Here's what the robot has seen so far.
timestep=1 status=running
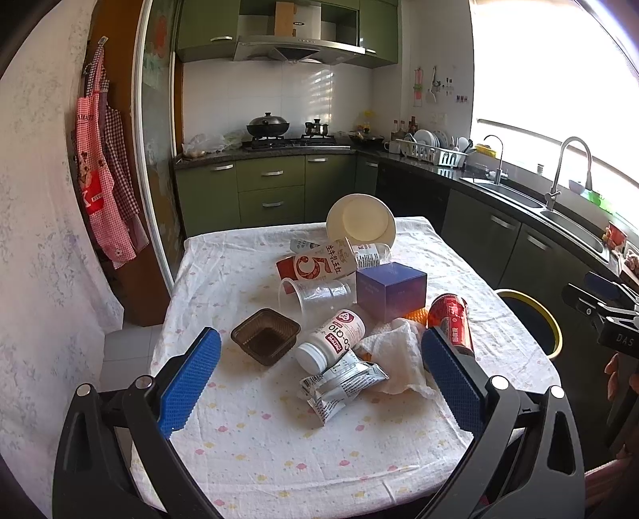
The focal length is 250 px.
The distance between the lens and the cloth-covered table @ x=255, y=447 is 18.7 centimeters.
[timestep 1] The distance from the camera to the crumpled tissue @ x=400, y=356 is 25.1 centimeters.
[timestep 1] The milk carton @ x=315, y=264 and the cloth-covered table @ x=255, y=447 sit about 25.4 centimeters from each other.
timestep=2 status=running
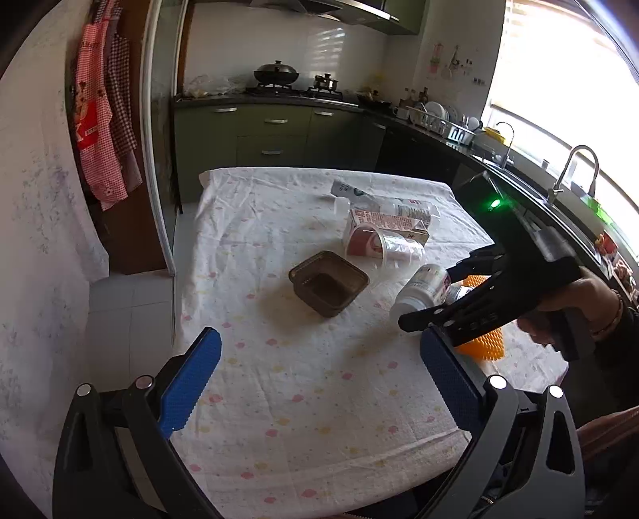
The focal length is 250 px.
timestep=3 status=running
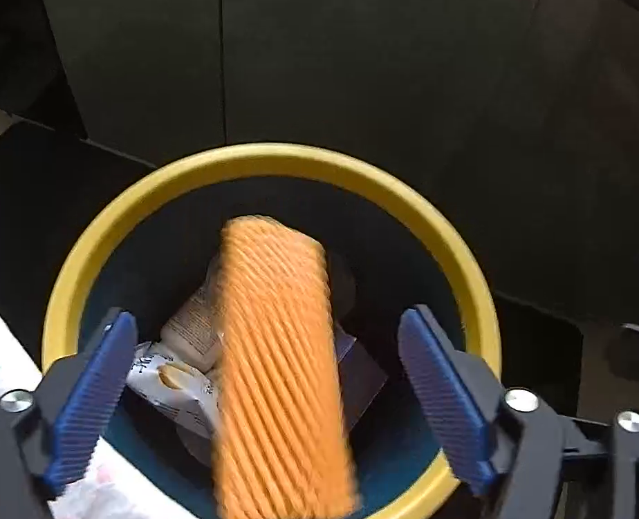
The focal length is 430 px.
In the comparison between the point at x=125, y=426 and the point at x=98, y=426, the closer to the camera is the point at x=98, y=426.
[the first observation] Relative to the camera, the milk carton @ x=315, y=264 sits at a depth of 35.7 centimeters.
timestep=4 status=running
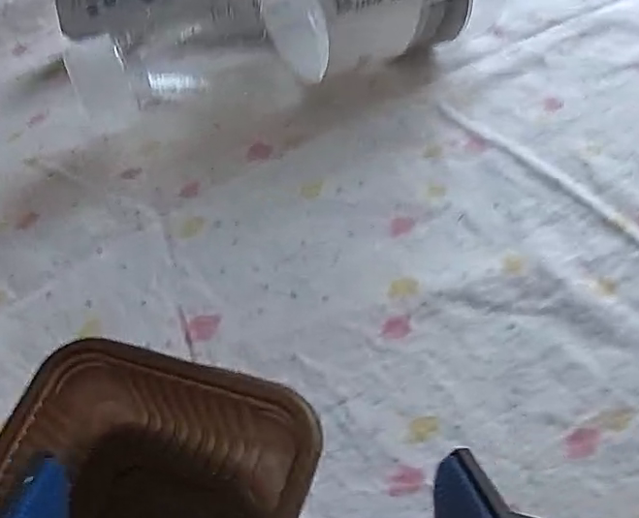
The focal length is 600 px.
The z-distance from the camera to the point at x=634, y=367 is 15.1 centimeters.
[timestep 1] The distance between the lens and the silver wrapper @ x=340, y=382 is 22.4 centimeters.
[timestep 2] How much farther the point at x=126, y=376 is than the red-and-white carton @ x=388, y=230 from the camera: 35.5 centimeters.
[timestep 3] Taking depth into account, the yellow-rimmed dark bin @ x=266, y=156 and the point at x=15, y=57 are 91.4 centimeters apart.
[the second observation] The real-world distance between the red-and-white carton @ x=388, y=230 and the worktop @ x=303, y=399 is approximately 22.6 centimeters.
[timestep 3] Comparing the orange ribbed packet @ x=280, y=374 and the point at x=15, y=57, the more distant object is the point at x=15, y=57.
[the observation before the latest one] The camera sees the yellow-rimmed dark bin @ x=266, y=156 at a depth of 24.7 centimeters.
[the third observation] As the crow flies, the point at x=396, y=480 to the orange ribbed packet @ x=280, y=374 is 9.6 centimeters.
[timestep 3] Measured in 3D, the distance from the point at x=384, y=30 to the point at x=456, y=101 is 14.0 centimeters.
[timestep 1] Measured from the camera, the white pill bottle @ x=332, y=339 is 26.1 centimeters away.
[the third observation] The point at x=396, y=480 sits 19.9 centimeters from the camera.
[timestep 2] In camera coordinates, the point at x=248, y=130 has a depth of 131.4 centimeters.
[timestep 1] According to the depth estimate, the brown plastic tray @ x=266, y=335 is 31.3 centimeters from the camera.
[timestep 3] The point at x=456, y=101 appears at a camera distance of 53.4 centimeters.
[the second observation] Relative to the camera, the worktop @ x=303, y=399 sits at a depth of 18.4 centimeters.
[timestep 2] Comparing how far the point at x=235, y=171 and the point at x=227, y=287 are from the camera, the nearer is the point at x=227, y=287.
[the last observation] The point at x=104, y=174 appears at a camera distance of 20.8 centimeters.
